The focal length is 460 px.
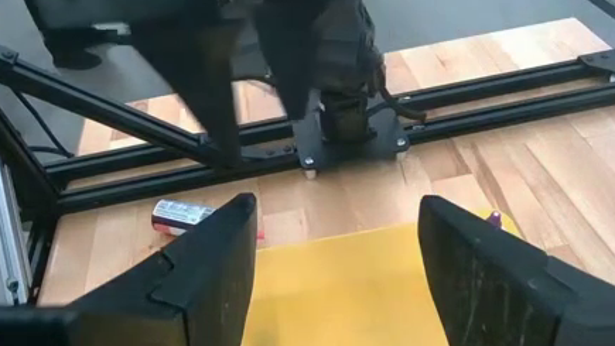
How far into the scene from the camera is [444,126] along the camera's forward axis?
1.793 feet

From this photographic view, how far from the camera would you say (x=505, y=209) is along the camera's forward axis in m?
0.477

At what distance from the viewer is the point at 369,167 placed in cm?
53.3

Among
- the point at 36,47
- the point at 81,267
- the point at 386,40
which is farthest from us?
the point at 36,47

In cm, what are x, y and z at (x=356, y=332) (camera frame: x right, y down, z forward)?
(4.3, 13.8, 40.7)

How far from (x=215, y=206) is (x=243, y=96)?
0.657 ft

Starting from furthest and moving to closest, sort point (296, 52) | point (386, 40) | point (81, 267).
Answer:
point (386, 40)
point (81, 267)
point (296, 52)

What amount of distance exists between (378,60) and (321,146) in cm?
12.3

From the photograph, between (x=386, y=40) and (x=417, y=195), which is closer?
(x=417, y=195)

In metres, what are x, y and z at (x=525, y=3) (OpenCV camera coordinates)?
(1.128, -0.880, 2.342)

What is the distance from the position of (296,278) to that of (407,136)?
0.713 feet

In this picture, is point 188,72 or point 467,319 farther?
point 188,72

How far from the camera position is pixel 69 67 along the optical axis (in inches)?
90.40

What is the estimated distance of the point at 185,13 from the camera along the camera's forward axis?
0.172 meters

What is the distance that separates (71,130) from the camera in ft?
2.127

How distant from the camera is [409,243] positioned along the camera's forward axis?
459 mm

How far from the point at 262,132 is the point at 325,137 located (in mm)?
82

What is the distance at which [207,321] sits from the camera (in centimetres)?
6.9

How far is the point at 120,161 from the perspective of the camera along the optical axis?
55.7 cm

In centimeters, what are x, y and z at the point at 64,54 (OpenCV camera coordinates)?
(-125.6, -61.3, 229.6)

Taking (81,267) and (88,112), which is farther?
(81,267)

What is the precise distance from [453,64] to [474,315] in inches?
24.44

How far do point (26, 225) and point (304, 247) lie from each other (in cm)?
31.2
